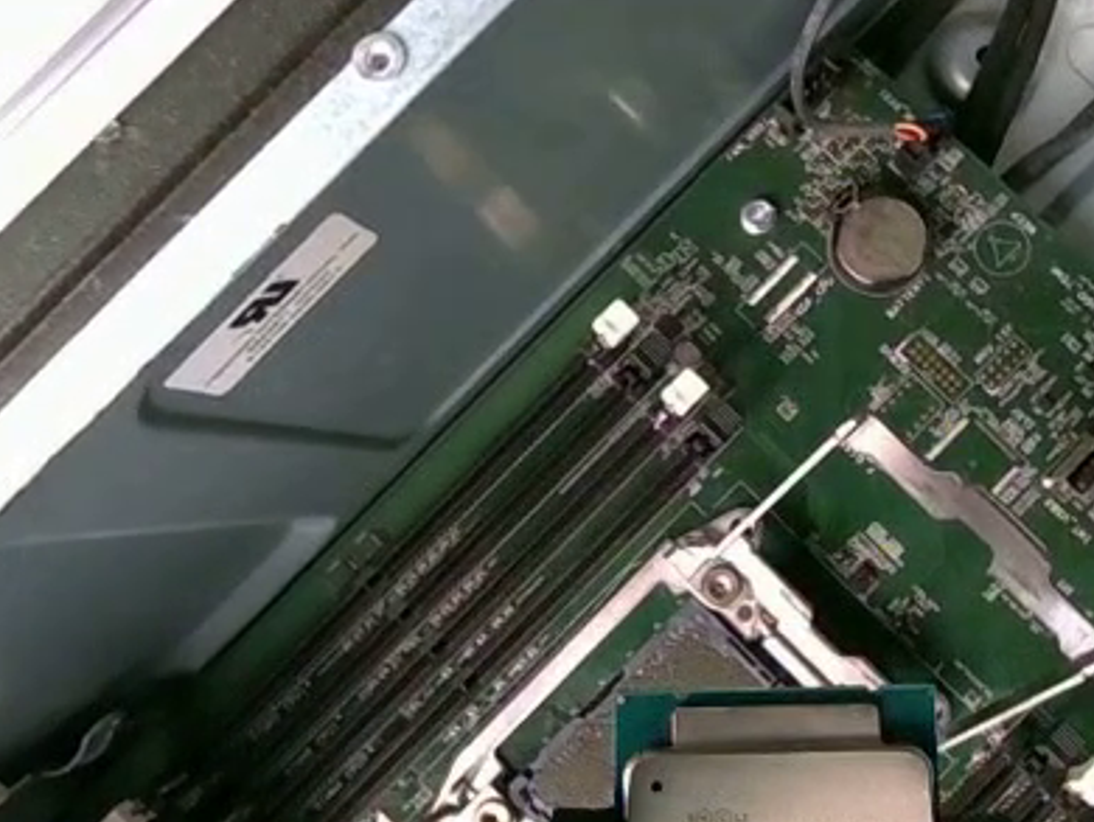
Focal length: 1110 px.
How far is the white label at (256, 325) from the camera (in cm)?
14.3
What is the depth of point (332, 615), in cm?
24.7
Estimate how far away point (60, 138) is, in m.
0.280
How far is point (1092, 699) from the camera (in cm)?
23.9
